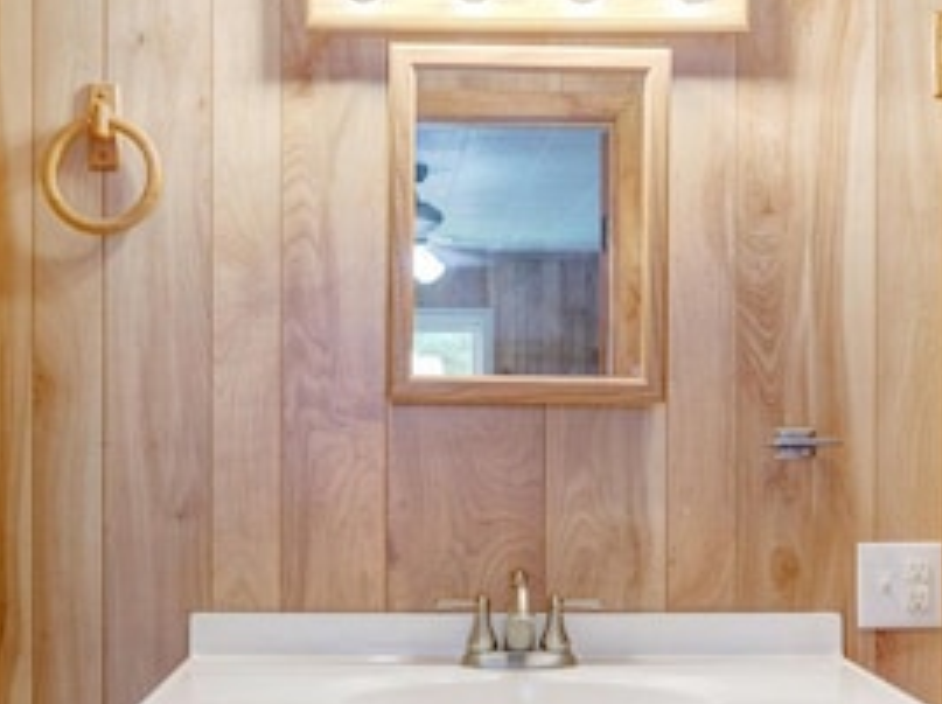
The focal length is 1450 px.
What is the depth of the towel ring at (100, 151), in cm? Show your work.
Opposite edges: (99, 83), (99, 239)
True size ≈ 22.2 cm
Size in the image = 239 - 83 = 156 px
Depth = focal length × true size / size in the image = 1450 × 22.2 / 156 = 206.3 cm
